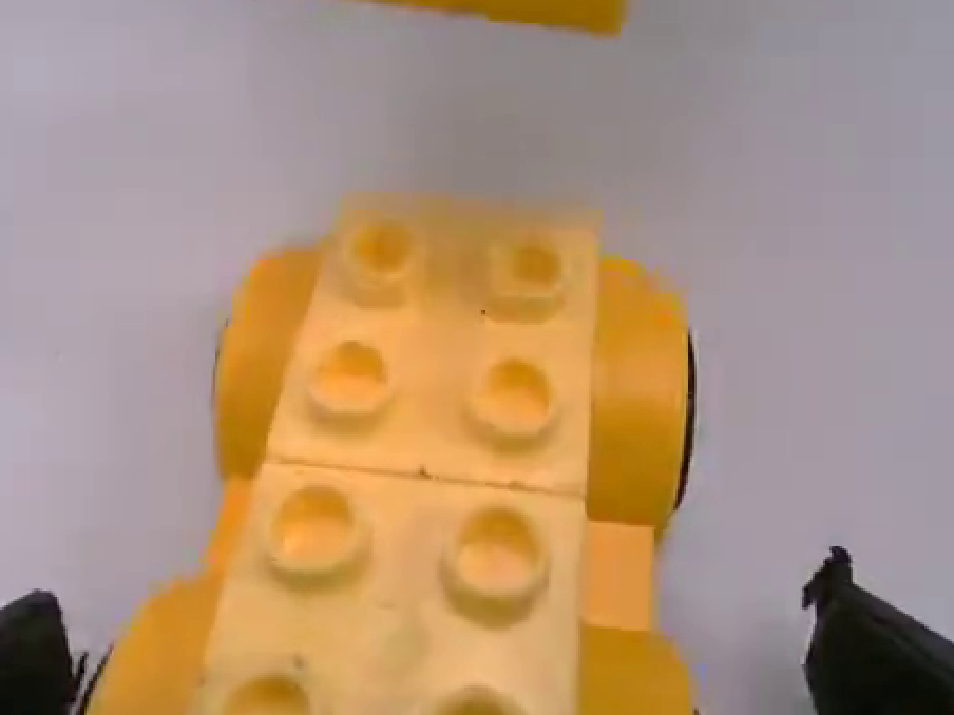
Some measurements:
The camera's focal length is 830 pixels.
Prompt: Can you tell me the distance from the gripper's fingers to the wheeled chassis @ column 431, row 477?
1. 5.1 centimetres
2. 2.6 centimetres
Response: 2.

